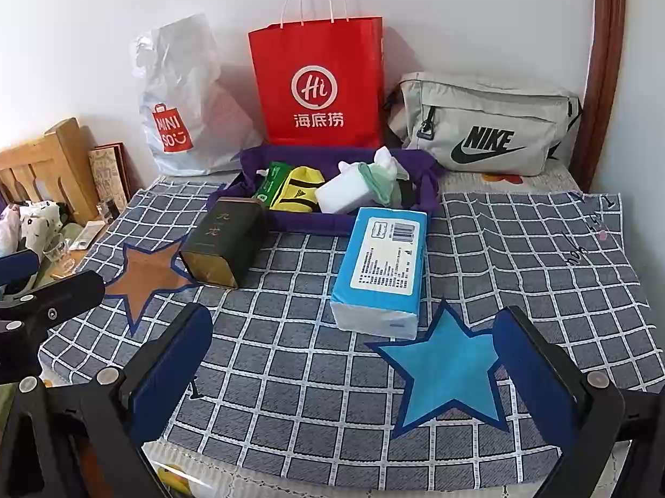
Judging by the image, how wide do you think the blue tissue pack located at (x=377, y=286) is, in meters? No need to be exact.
Roughly 0.09 meters
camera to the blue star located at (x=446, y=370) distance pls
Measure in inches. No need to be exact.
Roughly 12 inches
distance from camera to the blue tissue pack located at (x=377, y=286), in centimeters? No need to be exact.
Roughly 33 centimeters
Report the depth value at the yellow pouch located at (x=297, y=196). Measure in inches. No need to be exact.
Roughly 21 inches
